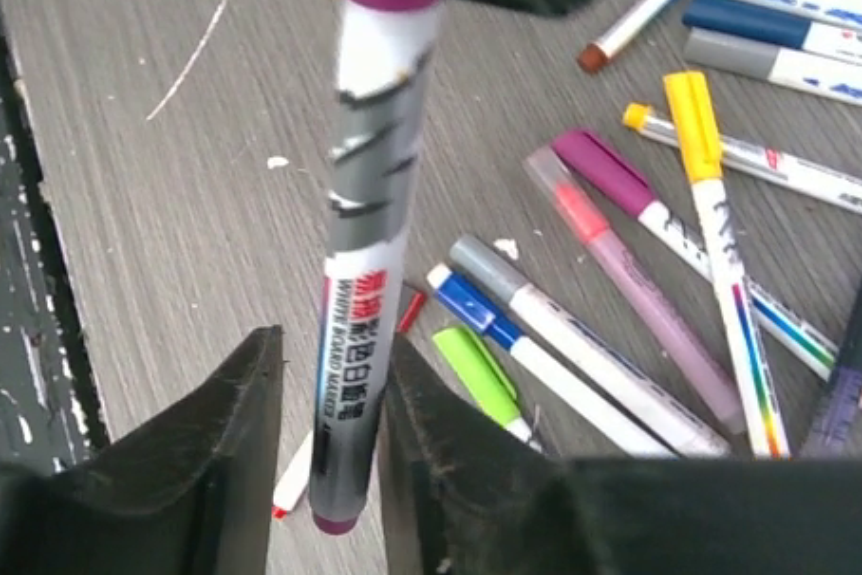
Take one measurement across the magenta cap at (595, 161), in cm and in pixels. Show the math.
Real span ≈ 3.9 cm
Endpoints: (563, 135), (646, 204)
Span in the image = √((646 − 563)² + (204 − 135)²) = 108 px
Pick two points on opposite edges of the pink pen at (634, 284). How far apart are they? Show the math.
Real span ≈ 11.9 cm
Endpoints: (533, 152), (745, 427)
Span in the image = √((745 − 533)² + (427 − 152)²) = 347 px
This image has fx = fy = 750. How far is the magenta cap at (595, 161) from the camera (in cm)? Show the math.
Distance from the camera = focal length × real span / span in the image = 750 × 3.9 / 108 = 27.1 cm
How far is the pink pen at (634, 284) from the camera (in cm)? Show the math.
Distance from the camera = focal length × real span / span in the image = 750 × 11.9 / 347 = 25.7 cm
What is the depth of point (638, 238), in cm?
27.3
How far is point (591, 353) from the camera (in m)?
0.264
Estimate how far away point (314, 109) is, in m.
0.326
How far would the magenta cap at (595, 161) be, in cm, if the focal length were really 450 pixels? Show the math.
Distance from the camera = focal length × real span / span in the image = 450 × 3.9 / 108 = 16.2 cm
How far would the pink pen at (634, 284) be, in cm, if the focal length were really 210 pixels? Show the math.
Distance from the camera = focal length × real span / span in the image = 210 × 11.9 / 347 = 7.2 cm
